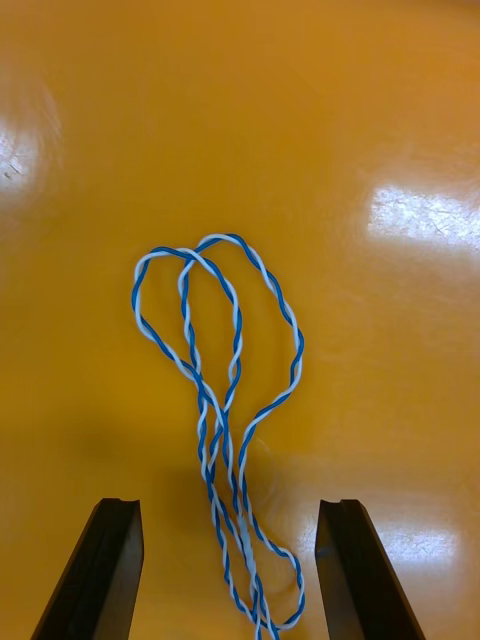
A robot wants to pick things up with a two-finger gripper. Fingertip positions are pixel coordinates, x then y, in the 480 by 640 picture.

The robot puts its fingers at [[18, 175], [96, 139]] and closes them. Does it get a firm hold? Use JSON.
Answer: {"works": false, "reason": "misses"}

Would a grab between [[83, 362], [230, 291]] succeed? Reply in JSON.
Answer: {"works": true}

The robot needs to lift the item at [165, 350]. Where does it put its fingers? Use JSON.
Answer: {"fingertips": [[111, 353], [204, 307]]}

